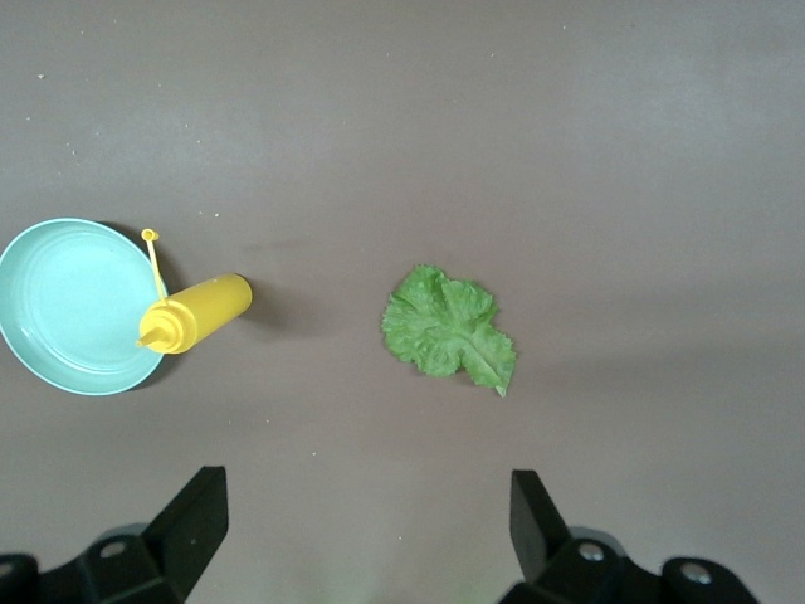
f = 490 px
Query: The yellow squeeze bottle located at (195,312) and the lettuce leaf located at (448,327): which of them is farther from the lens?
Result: the lettuce leaf
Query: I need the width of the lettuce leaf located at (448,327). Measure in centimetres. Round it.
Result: about 15 centimetres
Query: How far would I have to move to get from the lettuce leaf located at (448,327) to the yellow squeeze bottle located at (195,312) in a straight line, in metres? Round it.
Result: about 0.25 metres
